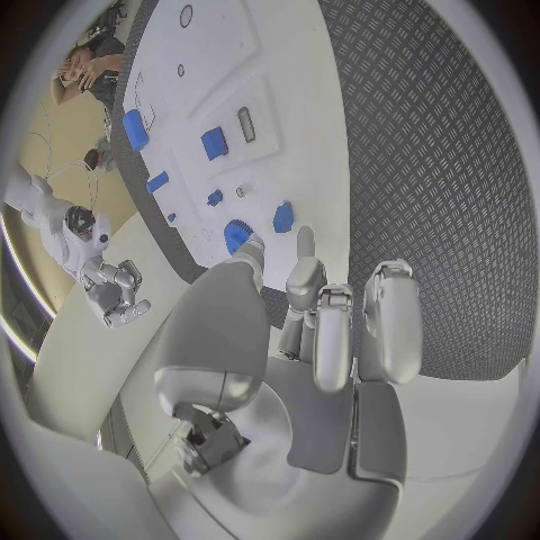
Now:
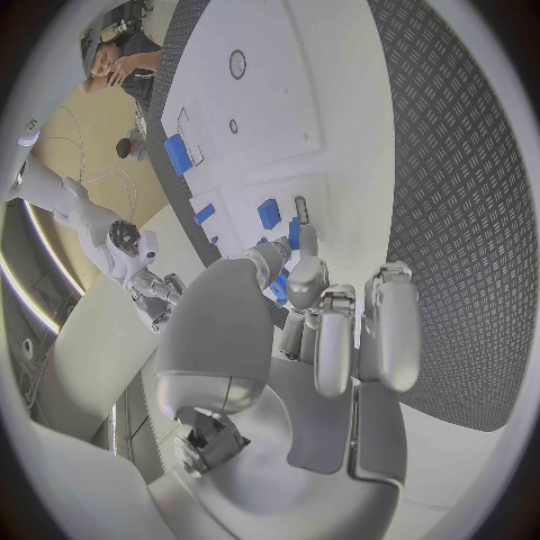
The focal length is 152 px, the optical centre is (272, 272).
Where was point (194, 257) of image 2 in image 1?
[165, 265]
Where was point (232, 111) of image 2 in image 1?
[180, 58]
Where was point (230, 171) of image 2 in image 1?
[179, 123]
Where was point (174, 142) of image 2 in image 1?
[132, 115]
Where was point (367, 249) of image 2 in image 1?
[324, 145]
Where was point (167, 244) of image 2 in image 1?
[137, 254]
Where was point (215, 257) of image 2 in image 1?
[179, 247]
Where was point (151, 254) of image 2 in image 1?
[104, 238]
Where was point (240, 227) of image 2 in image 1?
[194, 189]
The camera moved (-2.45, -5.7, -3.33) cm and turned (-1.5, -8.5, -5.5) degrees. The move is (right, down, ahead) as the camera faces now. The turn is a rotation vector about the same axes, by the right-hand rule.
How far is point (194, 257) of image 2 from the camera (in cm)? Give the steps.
Match in image 1: (165, 265)
Lens distortion: too large to triangulate
Depth ≈ 146.5 cm
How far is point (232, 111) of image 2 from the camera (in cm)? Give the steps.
Match in image 1: (180, 58)
Lens distortion: too large to triangulate
Depth ≈ 11.7 cm
